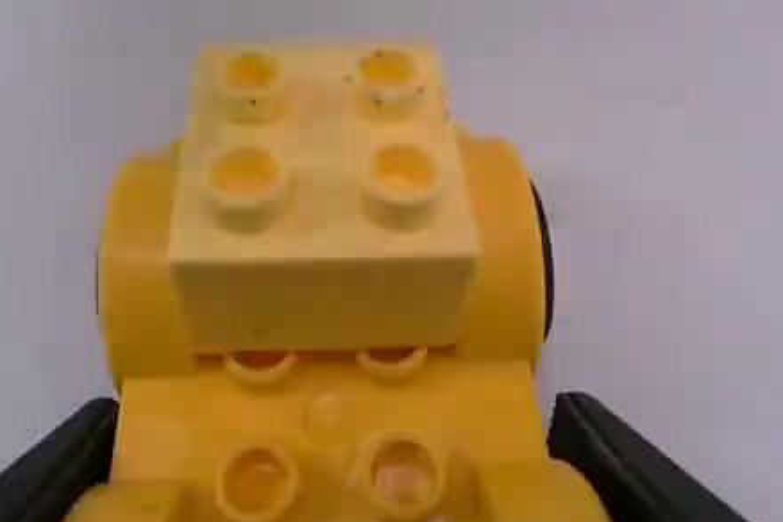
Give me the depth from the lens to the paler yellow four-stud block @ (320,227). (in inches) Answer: 3.0 inches
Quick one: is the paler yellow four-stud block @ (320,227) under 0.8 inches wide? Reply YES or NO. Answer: NO
